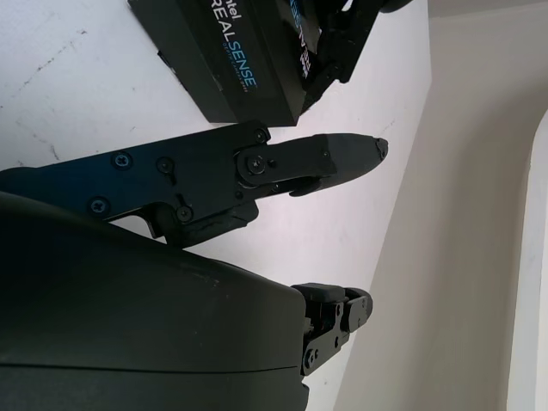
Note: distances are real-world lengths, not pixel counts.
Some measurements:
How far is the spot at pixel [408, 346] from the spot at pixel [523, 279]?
~324 millimeters
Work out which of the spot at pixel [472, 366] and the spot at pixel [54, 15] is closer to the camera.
The spot at pixel [54, 15]
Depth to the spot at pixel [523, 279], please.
~724 millimeters
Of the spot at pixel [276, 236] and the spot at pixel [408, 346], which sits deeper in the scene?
The spot at pixel [408, 346]
